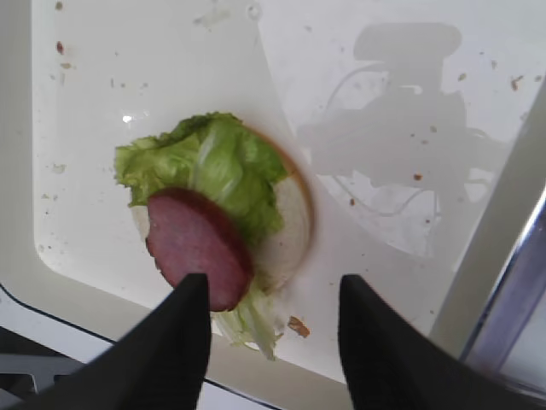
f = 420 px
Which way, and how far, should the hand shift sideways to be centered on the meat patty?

Left 3.4 cm

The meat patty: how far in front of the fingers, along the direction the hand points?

5.7 cm

